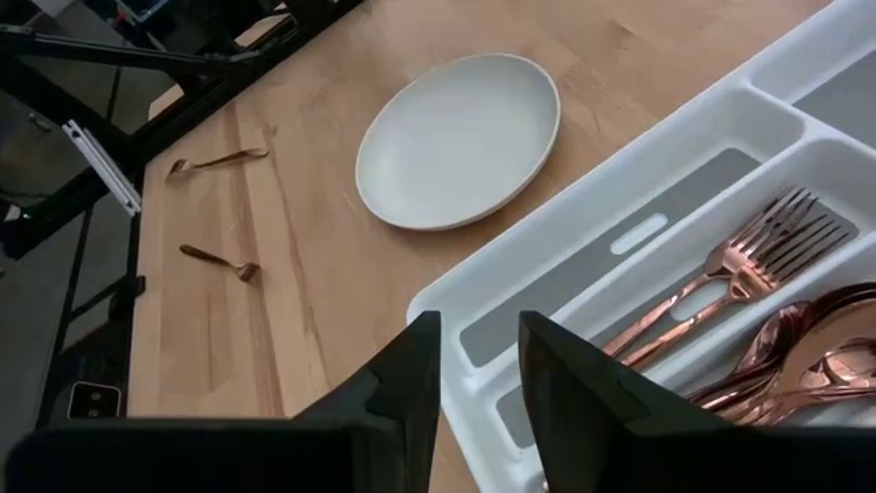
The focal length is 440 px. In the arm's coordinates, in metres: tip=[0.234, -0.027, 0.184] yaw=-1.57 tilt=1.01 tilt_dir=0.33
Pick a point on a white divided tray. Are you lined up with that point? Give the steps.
White divided tray: pixel (786, 111)
Where the gripper would land if it went straight down: (608, 440)
Gap right in the picture ≈ 0.139 m
Gap up in the picture ≈ 0.162 m
Picture right, in the arm's axes = (cos(yaw), sin(yaw)) = (cos(-1.57), sin(-1.57)) = (0.001, -1.000)
Picture up, in the arm's axes = (-sin(yaw), cos(yaw)) = (1.000, 0.001)
Move = gap right · picture right + gap up · picture up = 0.139 · (0.001, -1.000) + 0.162 · (1.000, 0.001) = (0.162, -0.139) m
Goal = tip + move = (0.234, -0.027) + (0.162, -0.139) = (0.396, -0.166) m
Length of the move = √(0.162² + (-0.139)²) = 0.213 m
Lined up (within 0.02 m)? 0.213 ≥ 0.02, so no
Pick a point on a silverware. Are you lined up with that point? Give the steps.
Silverware: pixel (244, 271)
Where the gripper would land if it went straight down: (608, 440)
Gap right in the picture ≈ -0.322 m
Gap up in the picture ≈ 0.182 m
Picture right, in the arm's axes = (cos(yaw), sin(yaw)) = (cos(-1.57), sin(-1.57)) = (0.001, -1.000)
Picture up, in the arm's axes = (-sin(yaw), cos(yaw)) = (1.000, 0.001)
Move = gap right · picture right + gap up · picture up = -0.322 · (0.001, -1.000) + 0.182 · (1.000, 0.001) = (0.182, 0.322) m
Goal = tip + move = (0.234, -0.027) + (0.182, 0.322) = (0.416, 0.295) m
Length of the move = √(0.182² + 0.322²) = 0.370 m
Lined up (within 0.02 m)? 0.370 ≥ 0.02, so no
